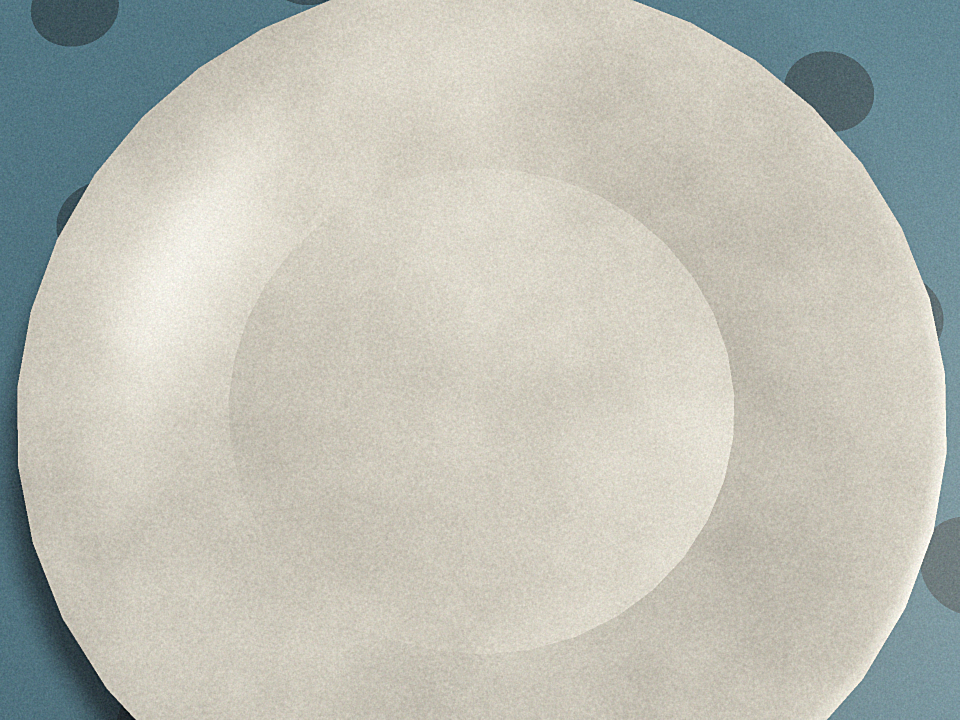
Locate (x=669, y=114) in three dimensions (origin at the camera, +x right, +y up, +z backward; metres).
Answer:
(0.040, 0.052, -0.322)

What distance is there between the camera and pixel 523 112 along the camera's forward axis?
32.6cm

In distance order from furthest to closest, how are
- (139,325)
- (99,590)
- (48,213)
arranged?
1. (48,213)
2. (139,325)
3. (99,590)

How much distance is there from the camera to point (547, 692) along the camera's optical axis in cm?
28.9

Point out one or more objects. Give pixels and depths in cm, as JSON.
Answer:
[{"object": "plate", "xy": [481, 381], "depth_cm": 31.3}]

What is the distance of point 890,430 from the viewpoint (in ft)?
0.978

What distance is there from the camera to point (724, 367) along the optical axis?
31.3 cm

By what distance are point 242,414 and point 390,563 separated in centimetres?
4.3

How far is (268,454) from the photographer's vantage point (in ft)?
1.011

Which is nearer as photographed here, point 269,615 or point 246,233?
point 269,615

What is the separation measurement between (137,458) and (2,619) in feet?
0.138

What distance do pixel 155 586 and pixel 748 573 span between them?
11.4 centimetres

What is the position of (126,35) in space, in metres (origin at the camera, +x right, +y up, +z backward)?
(-0.079, 0.073, -0.343)

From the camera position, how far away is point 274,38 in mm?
323

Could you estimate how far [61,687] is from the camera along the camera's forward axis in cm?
29.8

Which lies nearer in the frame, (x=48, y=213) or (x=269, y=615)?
(x=269, y=615)

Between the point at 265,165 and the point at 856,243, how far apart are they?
12.3 centimetres

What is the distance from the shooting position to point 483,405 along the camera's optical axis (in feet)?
1.021
